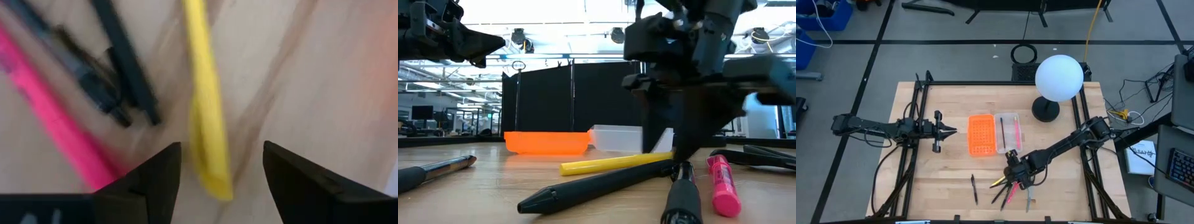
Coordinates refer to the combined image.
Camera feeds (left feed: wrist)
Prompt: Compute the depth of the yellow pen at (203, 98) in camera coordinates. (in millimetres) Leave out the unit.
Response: 101

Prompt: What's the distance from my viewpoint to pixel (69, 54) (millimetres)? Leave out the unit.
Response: 91

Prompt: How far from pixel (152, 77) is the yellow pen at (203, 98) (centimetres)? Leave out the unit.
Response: 2.7

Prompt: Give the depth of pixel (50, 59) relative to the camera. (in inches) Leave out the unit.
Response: 3.8

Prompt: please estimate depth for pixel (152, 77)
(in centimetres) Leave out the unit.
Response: 10.4

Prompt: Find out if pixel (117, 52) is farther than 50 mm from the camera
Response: yes

